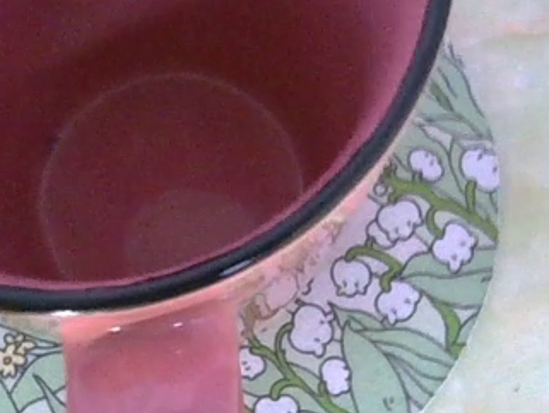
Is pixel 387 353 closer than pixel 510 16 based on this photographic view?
Yes

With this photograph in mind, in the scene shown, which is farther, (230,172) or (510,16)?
(510,16)

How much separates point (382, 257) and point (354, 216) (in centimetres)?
1.4

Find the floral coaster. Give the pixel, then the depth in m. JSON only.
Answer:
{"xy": [389, 343], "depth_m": 0.181}

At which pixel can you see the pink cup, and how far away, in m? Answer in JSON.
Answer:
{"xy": [96, 101], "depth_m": 0.189}

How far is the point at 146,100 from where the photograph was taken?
0.628 ft

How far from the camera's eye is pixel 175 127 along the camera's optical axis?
19.0 cm

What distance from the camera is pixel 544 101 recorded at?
0.21 metres

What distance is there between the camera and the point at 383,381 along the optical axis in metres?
0.18

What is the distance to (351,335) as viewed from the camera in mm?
182

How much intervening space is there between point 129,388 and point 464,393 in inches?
5.02

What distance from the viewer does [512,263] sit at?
0.19 metres

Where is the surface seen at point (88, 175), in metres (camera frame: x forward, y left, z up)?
(0.186, 0.052, 0.008)

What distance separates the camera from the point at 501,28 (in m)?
0.21

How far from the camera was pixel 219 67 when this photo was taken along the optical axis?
0.613 ft

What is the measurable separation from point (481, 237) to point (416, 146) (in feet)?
0.10

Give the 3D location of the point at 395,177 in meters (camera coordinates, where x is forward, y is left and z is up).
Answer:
(0.194, -0.035, 0.008)

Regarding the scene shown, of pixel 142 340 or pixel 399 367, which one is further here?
pixel 399 367

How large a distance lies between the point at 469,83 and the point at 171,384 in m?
0.16
